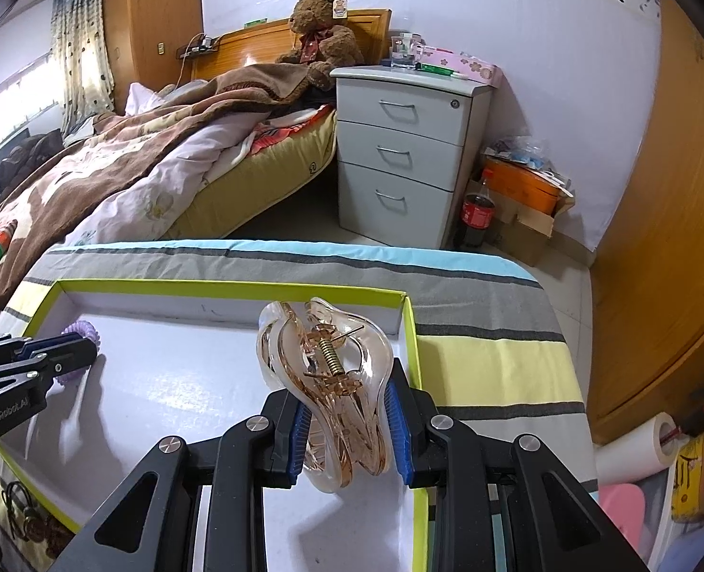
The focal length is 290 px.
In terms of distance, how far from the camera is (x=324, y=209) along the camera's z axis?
114.2 cm

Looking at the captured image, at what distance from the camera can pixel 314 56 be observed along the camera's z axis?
76.0cm

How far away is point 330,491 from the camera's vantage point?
3.89 inches

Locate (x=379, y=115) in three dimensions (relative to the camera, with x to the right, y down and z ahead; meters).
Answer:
(0.076, -0.469, 0.706)

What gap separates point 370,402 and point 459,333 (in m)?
0.091

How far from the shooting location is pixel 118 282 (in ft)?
0.493

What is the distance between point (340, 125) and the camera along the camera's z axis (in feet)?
2.574

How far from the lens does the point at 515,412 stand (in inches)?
5.14

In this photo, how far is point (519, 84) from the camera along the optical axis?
746 mm

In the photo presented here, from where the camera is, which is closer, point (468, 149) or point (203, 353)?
point (203, 353)

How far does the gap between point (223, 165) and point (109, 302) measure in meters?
0.555

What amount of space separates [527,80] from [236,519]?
1.231 meters

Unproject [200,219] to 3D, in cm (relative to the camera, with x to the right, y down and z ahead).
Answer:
(-34.1, -15.4, 59.2)

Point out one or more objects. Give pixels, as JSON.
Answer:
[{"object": "clear amber hair clip", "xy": [325, 383]}]

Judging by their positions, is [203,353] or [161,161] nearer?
[203,353]

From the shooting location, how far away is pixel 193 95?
0.858 meters

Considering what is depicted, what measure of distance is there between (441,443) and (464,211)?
0.903m

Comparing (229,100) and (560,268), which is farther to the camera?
(560,268)
